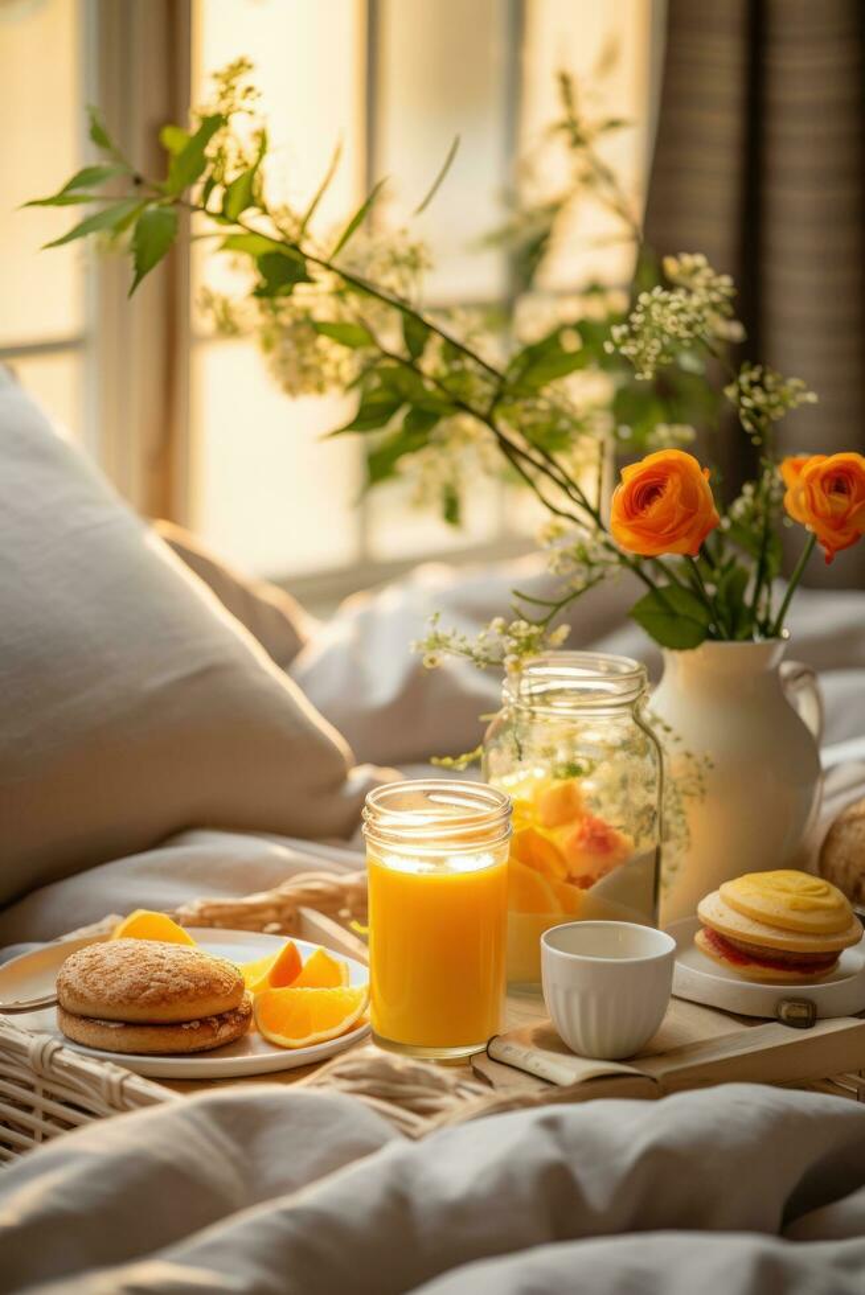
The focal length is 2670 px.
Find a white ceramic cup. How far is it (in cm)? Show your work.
Pixel: (606, 985)
Edges: (605, 923), (609, 1060)
Apparent span = √((609 - 605)² + (1060 - 923)²) = 137 px
Actual span ≈ 6.5 cm
Depth = focal length × actual span / apparent span = 2670 × 6.5 / 137 = 126.7 cm
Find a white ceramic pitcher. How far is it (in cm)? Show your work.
Pixel: (743, 761)
Edges: (736, 875), (749, 645)
Apparent span = √((749 - 736)² + (875 - 645)²) = 230 px
Actual span ≈ 12.8 cm
Depth = focal length × actual span / apparent span = 2670 × 12.8 / 230 = 148.6 cm
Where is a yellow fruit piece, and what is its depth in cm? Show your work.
Pixel: (308, 1014)
Edges: (255, 1022), (365, 1004)
Apparent span = √((365 - 255)² + (1022 - 1004)²) = 111 px
Actual span ≈ 5.5 cm
Depth = focal length × actual span / apparent span = 2670 × 5.5 / 111 = 132.3 cm
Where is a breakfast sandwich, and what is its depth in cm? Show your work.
Pixel: (151, 998)
Edges: (57, 991), (251, 1004)
Apparent span = √((251 - 57)² + (1004 - 991)²) = 194 px
Actual span ≈ 9.4 cm
Depth = focal length × actual span / apparent span = 2670 × 9.4 / 194 = 129.4 cm
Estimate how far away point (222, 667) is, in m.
1.668
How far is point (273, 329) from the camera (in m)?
1.533
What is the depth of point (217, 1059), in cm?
128.0
